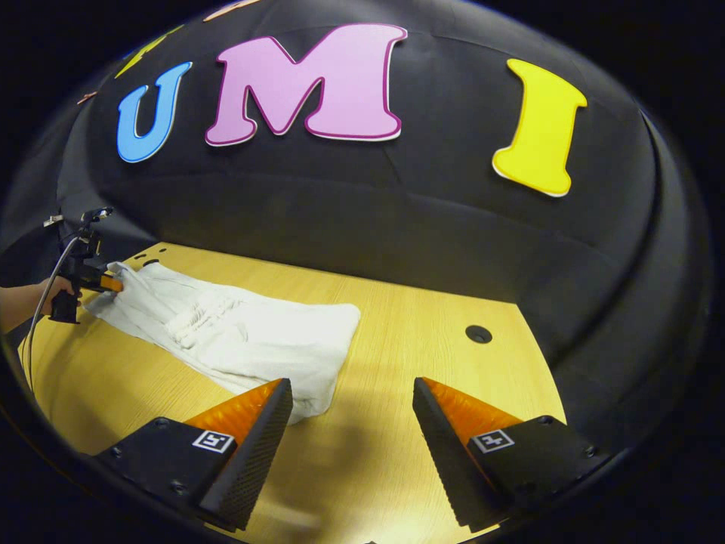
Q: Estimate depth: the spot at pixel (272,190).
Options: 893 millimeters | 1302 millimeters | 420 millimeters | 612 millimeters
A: 420 millimeters
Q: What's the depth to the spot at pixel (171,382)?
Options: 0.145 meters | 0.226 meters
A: 0.226 meters
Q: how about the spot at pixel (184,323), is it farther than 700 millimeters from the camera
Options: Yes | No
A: No
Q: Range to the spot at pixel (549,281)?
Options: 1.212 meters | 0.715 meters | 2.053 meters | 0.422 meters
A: 0.422 meters
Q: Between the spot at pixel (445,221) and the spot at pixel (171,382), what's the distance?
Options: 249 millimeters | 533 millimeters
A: 533 millimeters
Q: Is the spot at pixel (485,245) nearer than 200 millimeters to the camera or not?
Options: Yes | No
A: No
